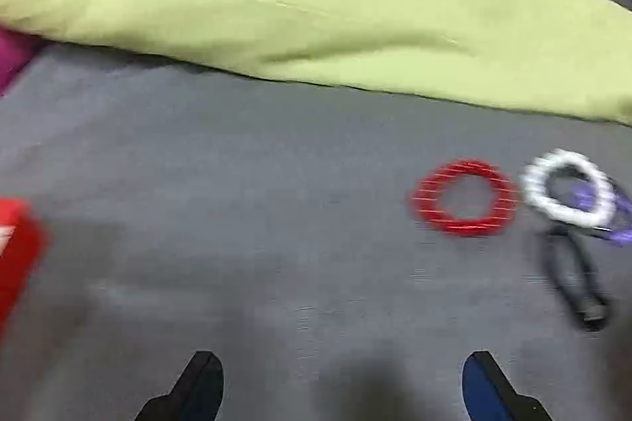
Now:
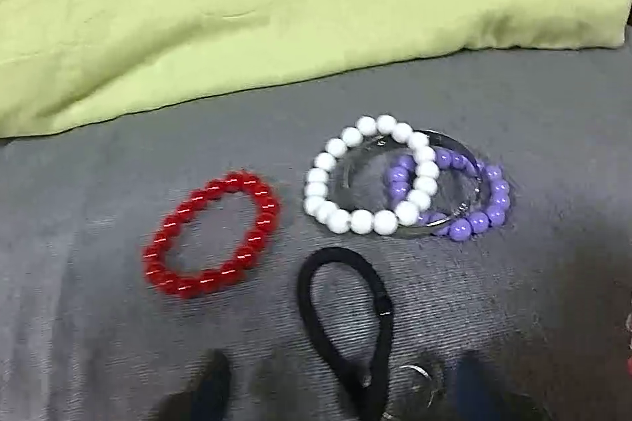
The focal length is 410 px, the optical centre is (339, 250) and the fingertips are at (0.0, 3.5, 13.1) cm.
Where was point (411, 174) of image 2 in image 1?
[592, 196]
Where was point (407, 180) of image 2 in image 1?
[589, 199]
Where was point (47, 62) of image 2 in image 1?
[292, 15]
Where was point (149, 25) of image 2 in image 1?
[393, 20]
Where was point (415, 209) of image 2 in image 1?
[598, 217]
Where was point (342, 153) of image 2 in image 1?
[549, 169]
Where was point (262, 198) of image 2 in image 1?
[498, 183]
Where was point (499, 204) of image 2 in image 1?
out of view
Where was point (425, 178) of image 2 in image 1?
[604, 200]
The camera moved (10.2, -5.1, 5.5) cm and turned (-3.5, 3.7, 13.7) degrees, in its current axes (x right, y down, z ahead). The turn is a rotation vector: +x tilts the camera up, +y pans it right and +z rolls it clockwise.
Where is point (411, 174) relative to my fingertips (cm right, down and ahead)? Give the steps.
Match in image 1: (592, 196)
Lens distortion: too large to triangulate
Depth by eye ≈ 18.4 cm
Right of the camera = (x − centre x) × depth / focal length = (411 − 339) × 18.4 / 410 = 3.2 cm
Down from the camera = (y − centre y) × depth / focal length = (174 − 250) × 18.4 / 410 = -3.4 cm
From the fingertips = (right, down, depth) − fingertips = (3.2, -3.4, 18.4) − (0.0, 3.5, 13.1) = (3.2, -6.9, 5.3) cm
Between the fingers? no
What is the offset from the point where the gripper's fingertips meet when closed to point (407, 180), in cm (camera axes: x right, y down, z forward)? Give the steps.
Match in image 1: (589, 199)
Lens distortion: too large to triangulate
Depth by eye ≈ 18.2 cm
Right of the camera = (x − centre x) × depth / focal length = (407 − 339) × 18.2 / 410 = 3.0 cm
Down from the camera = (y − centre y) × depth / focal length = (180 − 250) × 18.2 / 410 = -3.1 cm
From the fingertips = (right, down, depth) − fingertips = (3.0, -3.1, 18.2) − (0.0, 3.5, 13.1) = (3.0, -6.6, 5.1) cm
Between the fingers? no
